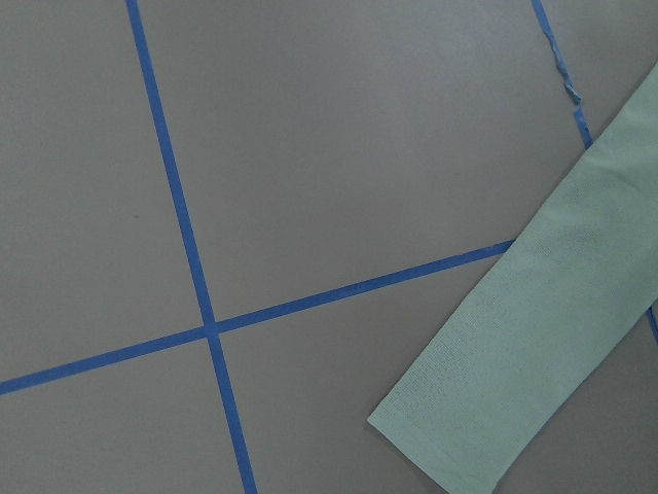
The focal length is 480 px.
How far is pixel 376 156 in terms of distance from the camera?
1.485ft

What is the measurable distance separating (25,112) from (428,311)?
0.40 m

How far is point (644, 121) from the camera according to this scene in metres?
0.49

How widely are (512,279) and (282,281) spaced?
8.41 inches

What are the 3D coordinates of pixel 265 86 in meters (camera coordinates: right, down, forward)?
(-0.060, -0.154, 0.452)

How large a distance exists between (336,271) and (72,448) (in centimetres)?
26.0

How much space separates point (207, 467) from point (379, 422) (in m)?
0.15

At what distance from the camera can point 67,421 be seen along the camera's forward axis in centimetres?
38.7

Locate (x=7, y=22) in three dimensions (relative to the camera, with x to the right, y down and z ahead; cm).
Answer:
(-29.5, -20.9, 43.4)

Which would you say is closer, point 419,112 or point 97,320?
point 97,320

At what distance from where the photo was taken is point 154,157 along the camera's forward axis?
1.408 feet

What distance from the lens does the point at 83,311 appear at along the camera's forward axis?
402 mm

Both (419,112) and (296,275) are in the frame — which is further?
(419,112)

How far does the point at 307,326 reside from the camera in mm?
420

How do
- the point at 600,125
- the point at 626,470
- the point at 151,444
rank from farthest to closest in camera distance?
the point at 600,125 → the point at 626,470 → the point at 151,444

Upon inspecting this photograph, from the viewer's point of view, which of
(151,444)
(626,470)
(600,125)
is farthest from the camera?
(600,125)

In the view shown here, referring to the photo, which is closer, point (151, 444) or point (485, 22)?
point (151, 444)

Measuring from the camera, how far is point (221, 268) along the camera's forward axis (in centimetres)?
42.0

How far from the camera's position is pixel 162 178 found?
16.82 inches

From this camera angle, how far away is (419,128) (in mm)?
462

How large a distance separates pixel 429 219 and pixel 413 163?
0.06 metres

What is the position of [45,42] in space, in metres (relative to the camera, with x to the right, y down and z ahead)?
(-0.260, -0.189, 0.435)

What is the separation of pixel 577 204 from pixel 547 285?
88mm
